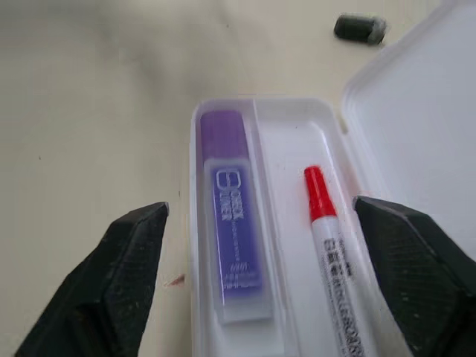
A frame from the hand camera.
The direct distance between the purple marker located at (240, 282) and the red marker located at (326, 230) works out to 2 inches.
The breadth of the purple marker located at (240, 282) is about 1 inch.
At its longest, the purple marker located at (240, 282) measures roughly 5 inches.
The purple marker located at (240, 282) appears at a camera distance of 5 inches.
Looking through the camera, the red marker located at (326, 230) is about 6 inches away.
